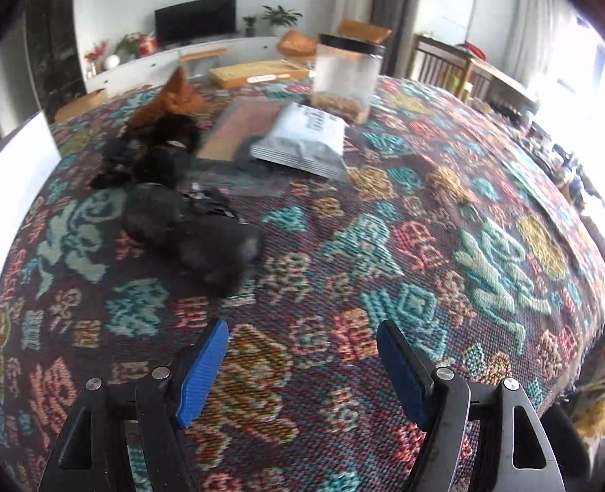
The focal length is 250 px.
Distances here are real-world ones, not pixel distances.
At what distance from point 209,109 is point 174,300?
29.2 centimetres

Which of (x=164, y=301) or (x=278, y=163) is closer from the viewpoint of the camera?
(x=164, y=301)

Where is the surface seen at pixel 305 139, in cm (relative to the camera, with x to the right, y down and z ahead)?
(0.2, -9.4, 20.6)

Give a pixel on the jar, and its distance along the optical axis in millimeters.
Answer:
(346,74), 253 millimeters

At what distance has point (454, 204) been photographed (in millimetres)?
215

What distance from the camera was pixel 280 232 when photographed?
0.18m

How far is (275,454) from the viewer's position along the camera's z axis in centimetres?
9.1

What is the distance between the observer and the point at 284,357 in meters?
0.12

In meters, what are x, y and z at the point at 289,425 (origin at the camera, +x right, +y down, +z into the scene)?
(-0.006, 0.089, 0.102)

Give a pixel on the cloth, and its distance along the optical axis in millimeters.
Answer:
(344, 272), 162 millimeters

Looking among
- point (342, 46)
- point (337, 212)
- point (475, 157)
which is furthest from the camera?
point (475, 157)

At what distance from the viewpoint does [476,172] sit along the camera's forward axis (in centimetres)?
27.5

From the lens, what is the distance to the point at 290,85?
392 mm

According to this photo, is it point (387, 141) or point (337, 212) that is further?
point (387, 141)

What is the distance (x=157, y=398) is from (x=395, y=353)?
83 millimetres

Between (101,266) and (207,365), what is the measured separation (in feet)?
0.46

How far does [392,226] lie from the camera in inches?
7.53

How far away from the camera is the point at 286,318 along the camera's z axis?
139 mm
